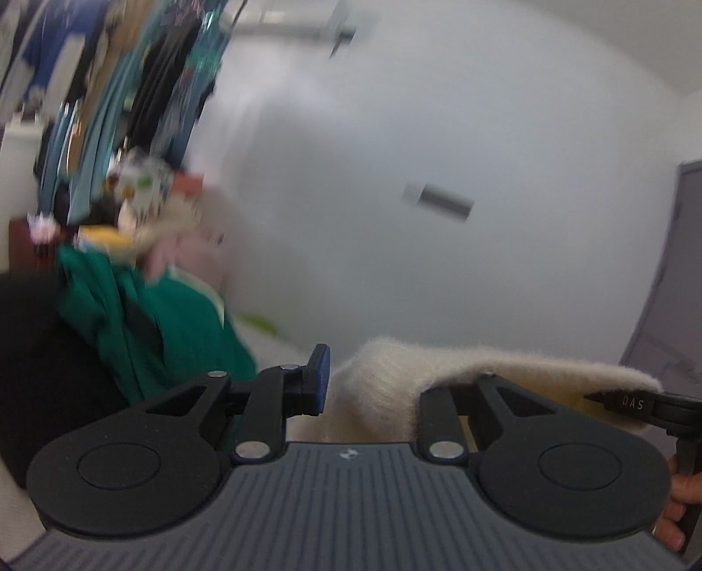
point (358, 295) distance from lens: 1.65 metres
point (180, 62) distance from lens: 1.09 metres
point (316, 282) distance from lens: 1.68 metres
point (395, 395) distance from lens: 0.10 metres
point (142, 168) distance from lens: 1.37 metres
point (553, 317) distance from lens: 1.43 metres
